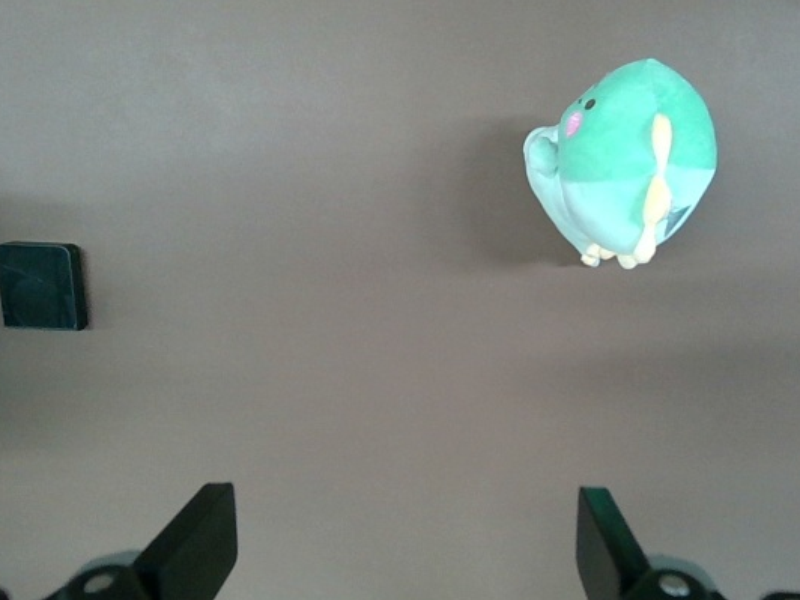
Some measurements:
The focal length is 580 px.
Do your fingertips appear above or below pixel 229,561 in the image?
Above.

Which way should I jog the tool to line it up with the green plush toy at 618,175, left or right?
Right.

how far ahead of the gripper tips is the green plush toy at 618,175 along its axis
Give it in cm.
21.8cm.

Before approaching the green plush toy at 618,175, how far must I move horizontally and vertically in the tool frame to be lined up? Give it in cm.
Right: 12.0cm and up: 10.8cm.

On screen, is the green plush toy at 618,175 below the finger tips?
No.

